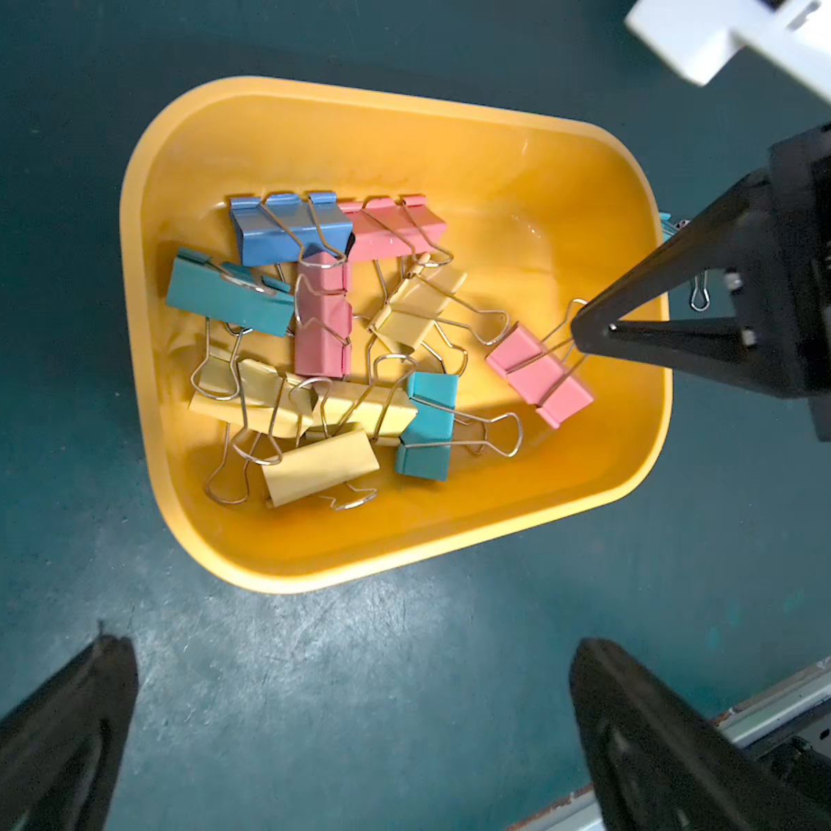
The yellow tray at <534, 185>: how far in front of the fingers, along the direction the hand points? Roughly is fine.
20 centimeters
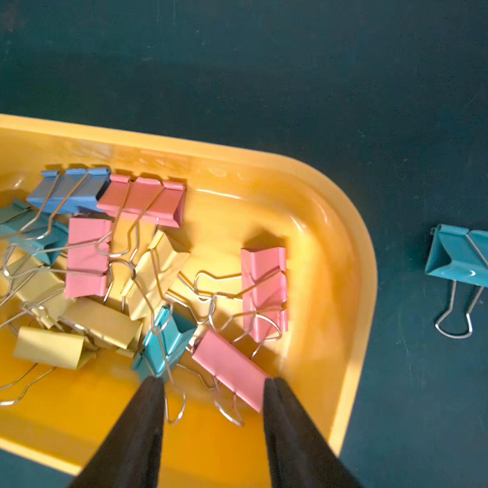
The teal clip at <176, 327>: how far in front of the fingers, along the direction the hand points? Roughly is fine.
7 centimeters
